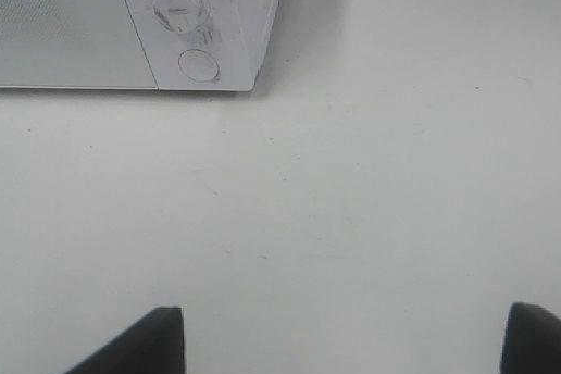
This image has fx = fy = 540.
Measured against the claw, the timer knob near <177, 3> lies left.
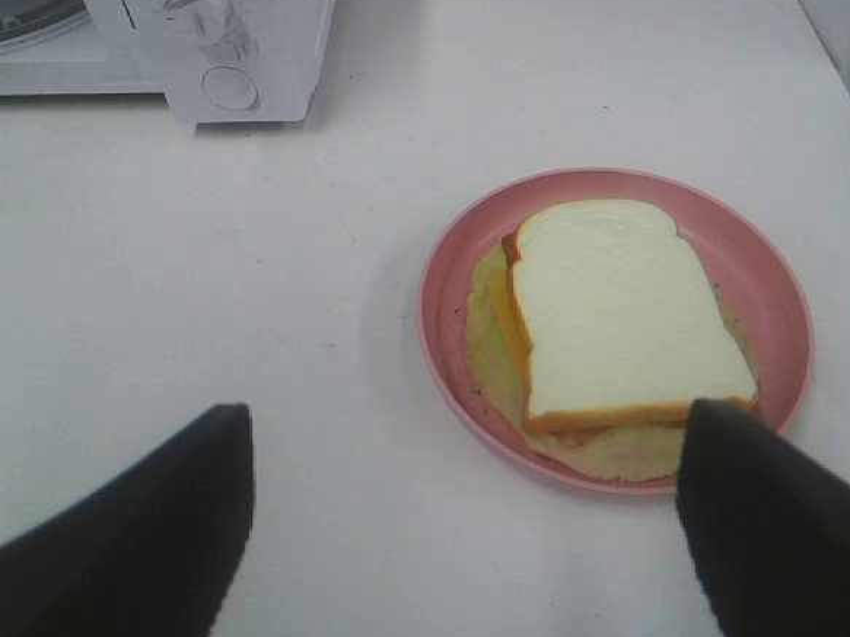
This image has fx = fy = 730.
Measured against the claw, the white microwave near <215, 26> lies left.
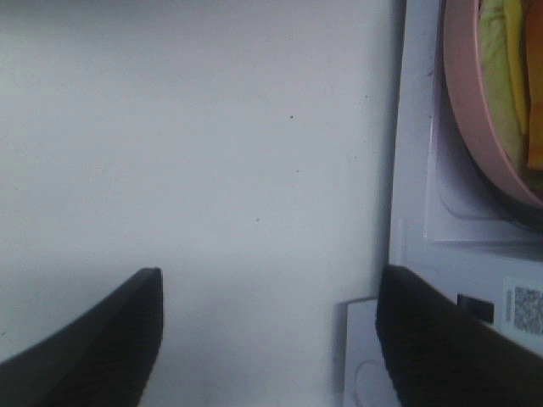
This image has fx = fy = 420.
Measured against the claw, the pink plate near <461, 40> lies right.
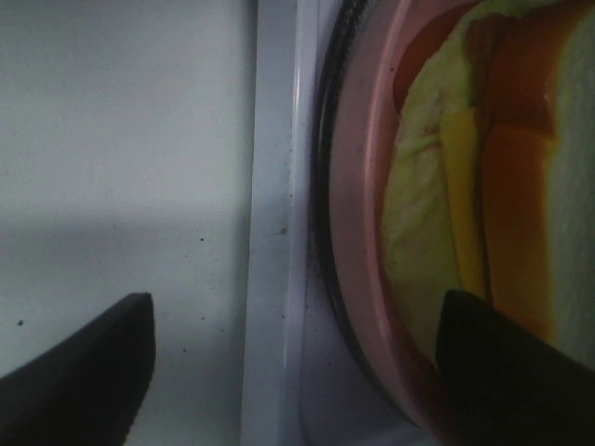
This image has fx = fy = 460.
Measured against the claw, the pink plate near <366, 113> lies right.
